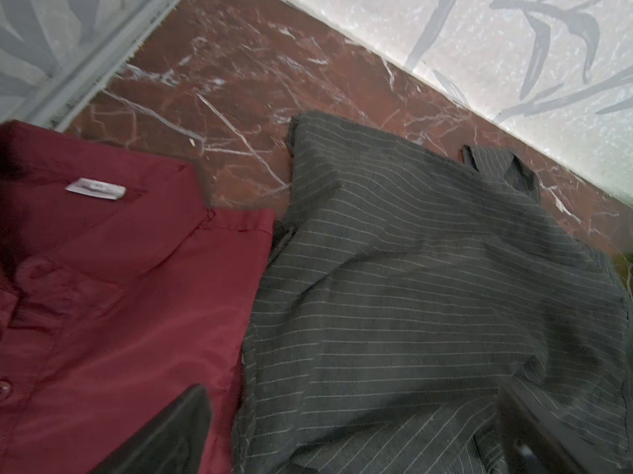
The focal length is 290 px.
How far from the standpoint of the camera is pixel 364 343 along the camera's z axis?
303mm

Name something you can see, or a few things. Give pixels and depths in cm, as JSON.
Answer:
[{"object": "red shirt", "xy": [74, 314], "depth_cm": 23.6}]

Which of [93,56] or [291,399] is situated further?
[93,56]

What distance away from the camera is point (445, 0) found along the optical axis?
41.8 cm

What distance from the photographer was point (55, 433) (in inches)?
8.24

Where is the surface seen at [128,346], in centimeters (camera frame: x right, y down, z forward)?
(-13.5, 7.4, 23.2)

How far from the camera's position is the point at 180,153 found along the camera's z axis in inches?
12.96

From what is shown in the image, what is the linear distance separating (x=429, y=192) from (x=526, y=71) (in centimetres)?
29.5

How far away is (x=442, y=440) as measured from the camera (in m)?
0.267

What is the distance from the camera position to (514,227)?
0.402m

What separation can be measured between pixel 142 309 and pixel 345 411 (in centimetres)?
19.7

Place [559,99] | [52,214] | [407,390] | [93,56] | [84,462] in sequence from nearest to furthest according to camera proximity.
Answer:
[84,462], [52,214], [407,390], [93,56], [559,99]

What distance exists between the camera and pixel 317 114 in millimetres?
391

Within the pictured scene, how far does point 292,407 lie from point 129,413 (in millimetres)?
118

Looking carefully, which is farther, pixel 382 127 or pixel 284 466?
pixel 382 127

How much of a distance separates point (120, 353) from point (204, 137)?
0.215 meters

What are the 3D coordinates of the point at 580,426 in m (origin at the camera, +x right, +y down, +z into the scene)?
(0.330, 0.222, 0.322)

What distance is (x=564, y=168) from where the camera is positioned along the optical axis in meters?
0.527
